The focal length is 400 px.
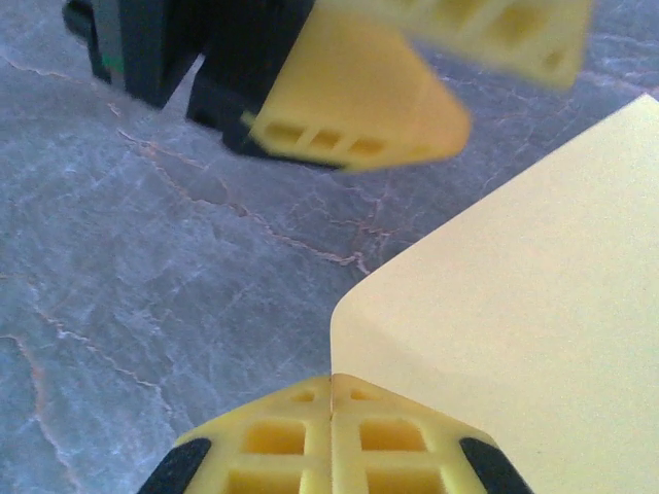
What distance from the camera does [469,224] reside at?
17.1 cm

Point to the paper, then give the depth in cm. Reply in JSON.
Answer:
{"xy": [525, 298], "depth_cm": 15.3}

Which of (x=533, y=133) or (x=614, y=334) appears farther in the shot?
(x=533, y=133)

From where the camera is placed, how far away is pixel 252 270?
168 millimetres

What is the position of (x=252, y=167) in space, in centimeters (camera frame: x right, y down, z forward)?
(-3.9, -3.7, 19.6)

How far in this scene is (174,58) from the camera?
84mm

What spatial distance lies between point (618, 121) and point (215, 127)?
19.3 centimetres

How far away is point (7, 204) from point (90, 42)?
0.521ft

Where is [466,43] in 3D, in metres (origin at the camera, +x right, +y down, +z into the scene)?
(0.024, -0.036, 0.073)

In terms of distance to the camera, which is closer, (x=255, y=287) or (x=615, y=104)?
(x=255, y=287)

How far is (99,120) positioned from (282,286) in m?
0.150

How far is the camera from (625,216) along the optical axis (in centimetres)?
16.7

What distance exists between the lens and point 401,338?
0.150 meters

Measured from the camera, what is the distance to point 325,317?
0.511 feet

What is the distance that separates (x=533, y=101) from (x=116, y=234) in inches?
8.39

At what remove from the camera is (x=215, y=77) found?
3.58 inches

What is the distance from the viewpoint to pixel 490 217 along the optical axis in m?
0.172

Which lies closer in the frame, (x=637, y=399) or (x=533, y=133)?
(x=637, y=399)
